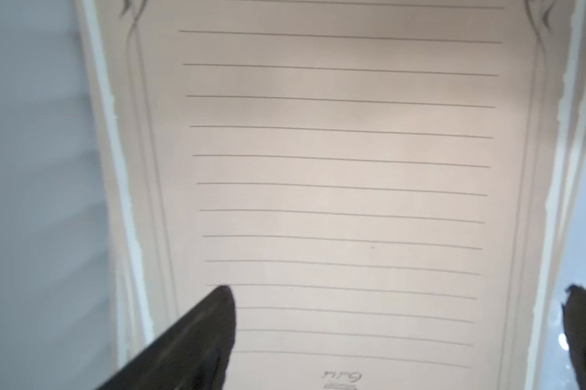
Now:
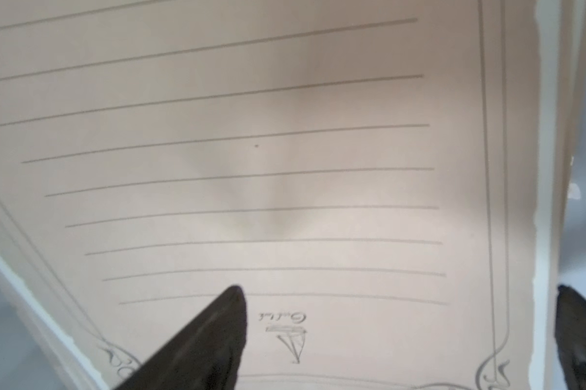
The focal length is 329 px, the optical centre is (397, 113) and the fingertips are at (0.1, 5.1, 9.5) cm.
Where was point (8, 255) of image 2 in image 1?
[153, 299]
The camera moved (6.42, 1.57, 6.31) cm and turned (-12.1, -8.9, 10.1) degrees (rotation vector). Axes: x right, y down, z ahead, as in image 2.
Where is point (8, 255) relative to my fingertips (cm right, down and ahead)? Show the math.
In image 1: (153, 299)
Lens distortion: small
Without the rotation = (153, 299) rotated by (12.1, 8.9, -10.1) degrees = (266, 233)
Parallax in x = 266 - 8 = 258 px
Pixels from centre = 266 - 397 = -131 px
Depth = (focal length * move right - pixels from centre * move ahead) / parallax = (329 * 6.42 - (-131) * 6.31) / 258 = (2112.18 - (-826.61)) / 258 = 2938.79 / 258 = 11.4 cm
Right of the camera ≈ -13.5 cm
Down from the camera ≈ 4.6 cm
Offset = (right, down, depth) - fingertips = (-13.5, 4.6, 11.4) - (0.1, 5.1, 9.5) = (-13.6, -0.5, 1.9) cm
Would closing now pinch that exact spot? no
